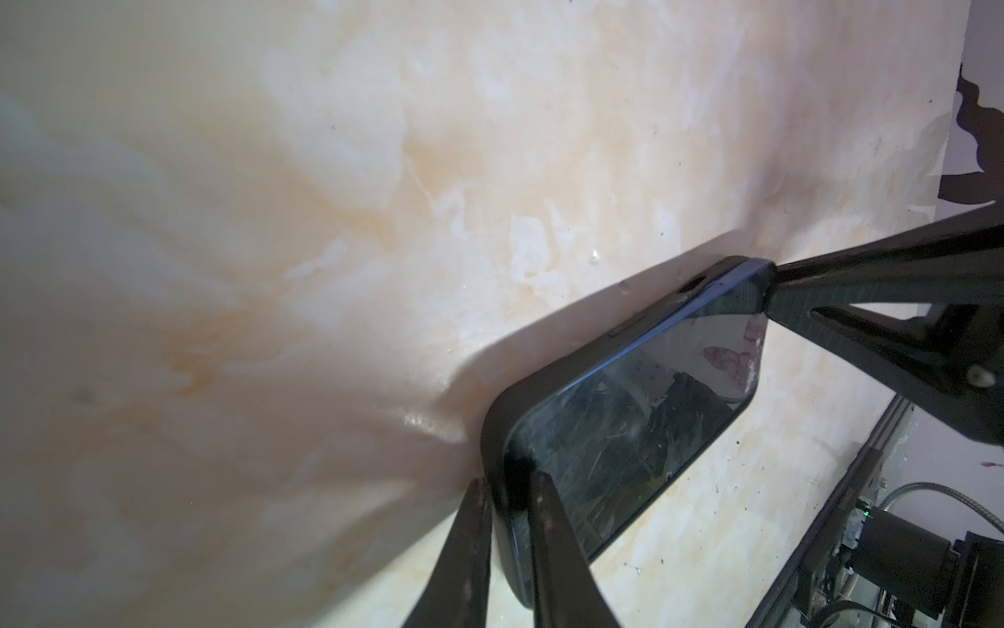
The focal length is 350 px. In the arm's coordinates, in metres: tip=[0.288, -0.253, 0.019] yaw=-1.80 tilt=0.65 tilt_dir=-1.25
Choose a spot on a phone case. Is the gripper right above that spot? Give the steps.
Phone case: at (492, 435)
Going straight down, the gripper lands at: (505, 502)
Error right in the image ≈ -0.001 m
Error up in the image ≈ 0.017 m
Image right, in the arm's axes = (cos(yaw), sin(yaw)) = (cos(-1.80), sin(-1.80)) = (-0.227, -0.974)
Image up, in the arm's axes = (-sin(yaw), cos(yaw)) = (0.974, -0.227)
Move = error right × image right + error up × image up = -0.001 × (-0.227, -0.974) + 0.017 × (0.974, -0.227) = (0.017, -0.003) m
Target = tip + move = (0.288, -0.253) + (0.017, -0.003) = (0.305, -0.256) m
Distance to move = √(0.017² + (-0.003)²) = 0.017 m
Lined up (within 0.02 m)? 0.017 < 0.02, so yes
